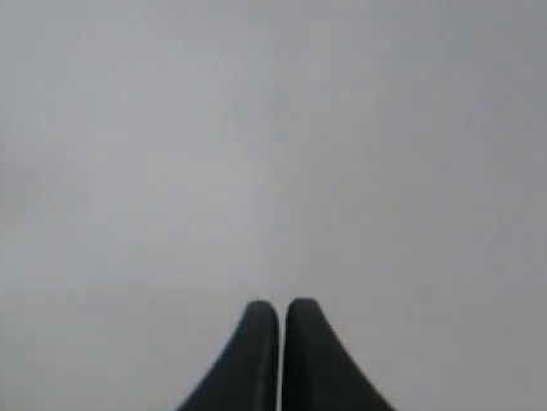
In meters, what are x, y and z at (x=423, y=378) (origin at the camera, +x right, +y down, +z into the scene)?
(0.169, 0.195, 0.714)

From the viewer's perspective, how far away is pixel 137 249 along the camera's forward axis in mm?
677

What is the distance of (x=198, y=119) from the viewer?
62.9 cm

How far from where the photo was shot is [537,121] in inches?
24.08

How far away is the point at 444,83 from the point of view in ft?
1.986

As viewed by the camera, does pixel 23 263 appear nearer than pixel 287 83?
No

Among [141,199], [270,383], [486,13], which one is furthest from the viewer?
[141,199]

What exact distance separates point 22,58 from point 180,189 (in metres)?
0.200

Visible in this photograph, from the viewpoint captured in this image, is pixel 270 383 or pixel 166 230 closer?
pixel 270 383

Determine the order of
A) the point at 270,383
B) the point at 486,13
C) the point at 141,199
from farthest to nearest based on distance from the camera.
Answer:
1. the point at 141,199
2. the point at 486,13
3. the point at 270,383

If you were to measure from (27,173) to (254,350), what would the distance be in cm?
61.5

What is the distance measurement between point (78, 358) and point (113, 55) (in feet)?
1.130

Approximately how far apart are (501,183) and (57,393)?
54.6 centimetres

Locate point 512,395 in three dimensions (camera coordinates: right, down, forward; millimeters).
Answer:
(269, 214, 716)

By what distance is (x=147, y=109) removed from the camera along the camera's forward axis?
62.8 cm

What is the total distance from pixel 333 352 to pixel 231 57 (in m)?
0.538

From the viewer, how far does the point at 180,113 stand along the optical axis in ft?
2.060

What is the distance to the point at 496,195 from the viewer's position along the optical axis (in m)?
0.639

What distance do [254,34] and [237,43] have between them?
0.018 metres

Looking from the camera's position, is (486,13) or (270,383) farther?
(486,13)

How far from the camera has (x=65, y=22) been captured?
0.603m

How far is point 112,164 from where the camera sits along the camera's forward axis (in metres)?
0.648

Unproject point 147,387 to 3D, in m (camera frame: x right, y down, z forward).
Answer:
(-0.143, 0.208, 0.733)
